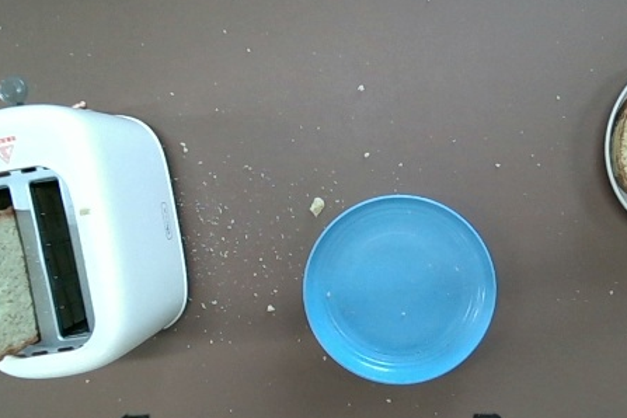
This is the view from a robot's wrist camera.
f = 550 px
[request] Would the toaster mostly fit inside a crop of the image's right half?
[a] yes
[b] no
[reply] [b] no
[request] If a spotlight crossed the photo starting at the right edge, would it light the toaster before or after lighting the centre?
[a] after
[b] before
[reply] [a] after
